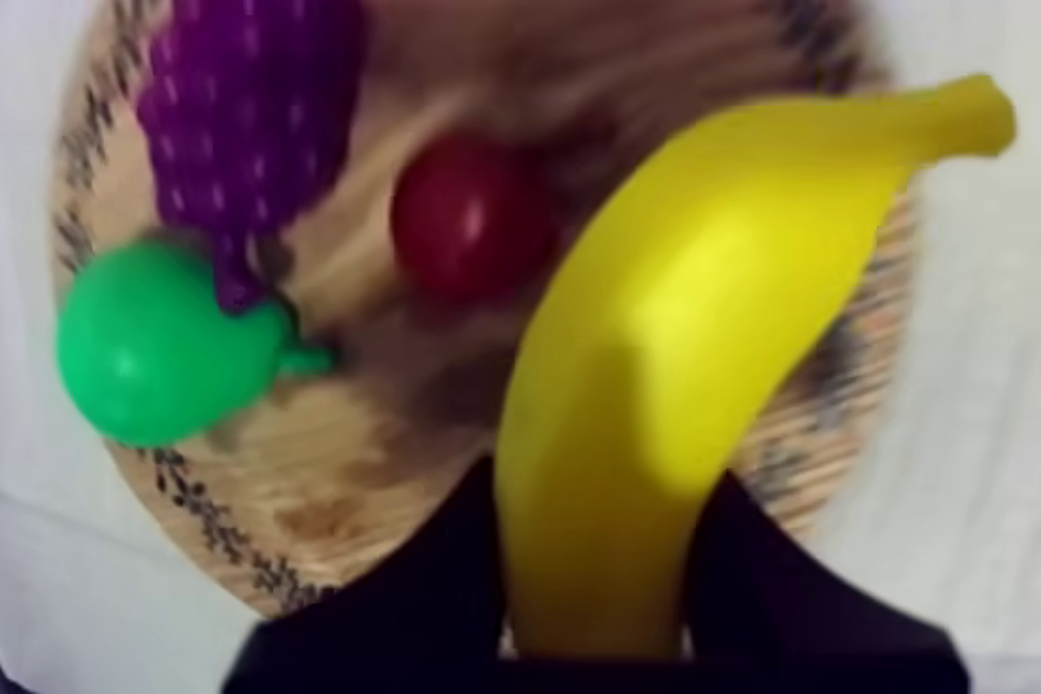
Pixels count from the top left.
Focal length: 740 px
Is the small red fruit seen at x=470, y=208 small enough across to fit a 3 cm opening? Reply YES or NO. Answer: NO
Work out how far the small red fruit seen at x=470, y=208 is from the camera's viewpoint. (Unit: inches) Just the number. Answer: 7.2
